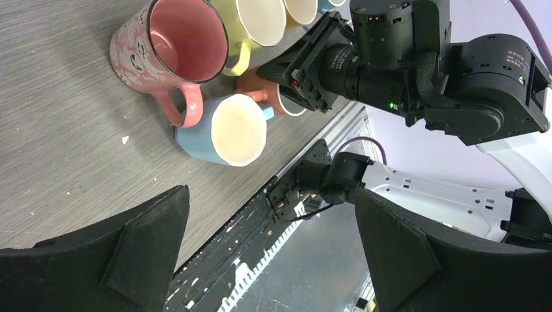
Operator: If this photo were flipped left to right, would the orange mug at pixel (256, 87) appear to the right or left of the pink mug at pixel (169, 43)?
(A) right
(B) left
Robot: B
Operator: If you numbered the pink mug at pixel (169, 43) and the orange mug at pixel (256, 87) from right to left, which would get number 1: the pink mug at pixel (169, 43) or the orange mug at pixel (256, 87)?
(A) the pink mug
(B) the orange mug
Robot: B
